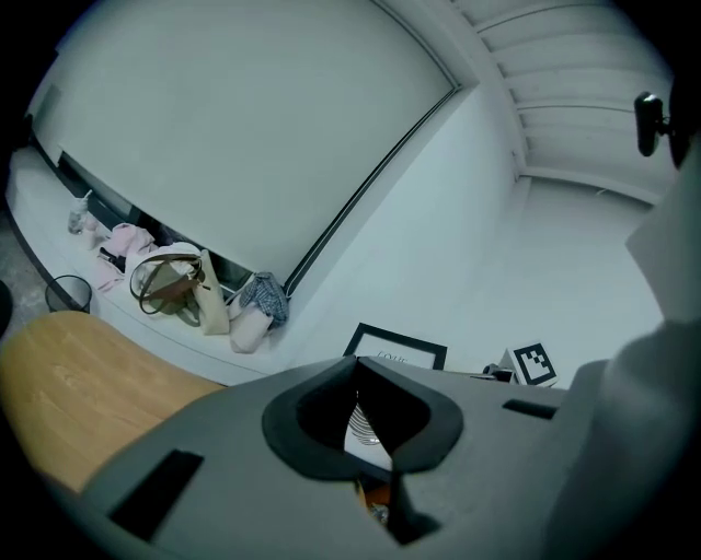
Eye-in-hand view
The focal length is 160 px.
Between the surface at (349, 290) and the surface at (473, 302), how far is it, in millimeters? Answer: Looks like 969 millimeters.
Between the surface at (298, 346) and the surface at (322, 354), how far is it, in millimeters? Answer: Looks like 152 millimeters.
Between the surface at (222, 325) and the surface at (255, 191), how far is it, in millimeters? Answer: Looks like 589 millimeters.
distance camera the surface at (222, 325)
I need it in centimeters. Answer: I'd estimate 56 centimeters.
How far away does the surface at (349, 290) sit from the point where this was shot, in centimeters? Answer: It's about 72 centimeters away.
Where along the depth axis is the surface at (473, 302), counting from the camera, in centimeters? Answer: Around 105 centimeters.
